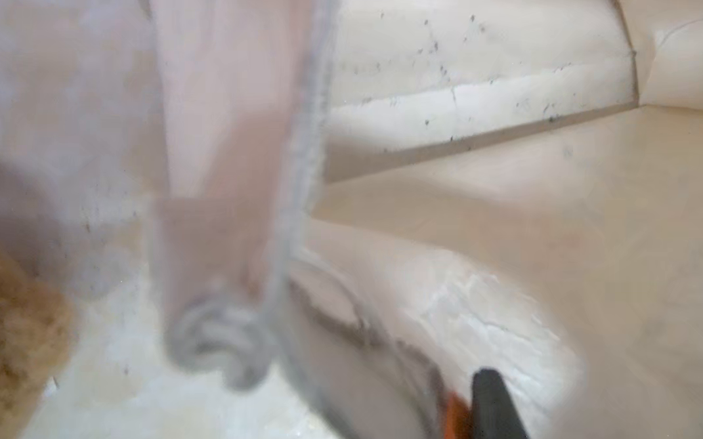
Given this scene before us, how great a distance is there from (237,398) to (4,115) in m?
0.196

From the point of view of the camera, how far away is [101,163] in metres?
0.283

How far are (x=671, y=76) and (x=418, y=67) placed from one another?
174 mm

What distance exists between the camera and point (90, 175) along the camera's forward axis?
0.282 meters

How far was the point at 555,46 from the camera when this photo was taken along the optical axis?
0.935ft

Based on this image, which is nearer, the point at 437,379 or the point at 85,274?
the point at 437,379

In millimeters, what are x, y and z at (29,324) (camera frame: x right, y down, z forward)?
(-121, 35, 209)

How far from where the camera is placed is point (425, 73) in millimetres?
282

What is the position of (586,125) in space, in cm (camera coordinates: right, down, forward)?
(16.6, -6.1, 28.2)

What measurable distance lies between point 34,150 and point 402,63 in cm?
21.2

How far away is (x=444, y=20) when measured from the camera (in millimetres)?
279

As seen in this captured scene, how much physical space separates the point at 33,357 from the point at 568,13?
0.341 m

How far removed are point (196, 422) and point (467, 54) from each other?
256mm

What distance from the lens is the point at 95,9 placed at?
29.2cm

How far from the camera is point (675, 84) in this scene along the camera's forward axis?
0.837 feet

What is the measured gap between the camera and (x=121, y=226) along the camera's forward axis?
28.0 cm

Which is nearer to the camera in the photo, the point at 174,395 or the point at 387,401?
the point at 387,401

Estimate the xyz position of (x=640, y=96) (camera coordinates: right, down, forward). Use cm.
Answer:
(21.1, -8.2, 28.1)

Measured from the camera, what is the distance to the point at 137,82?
0.288 meters

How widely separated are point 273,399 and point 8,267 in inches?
5.38

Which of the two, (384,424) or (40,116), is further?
(40,116)
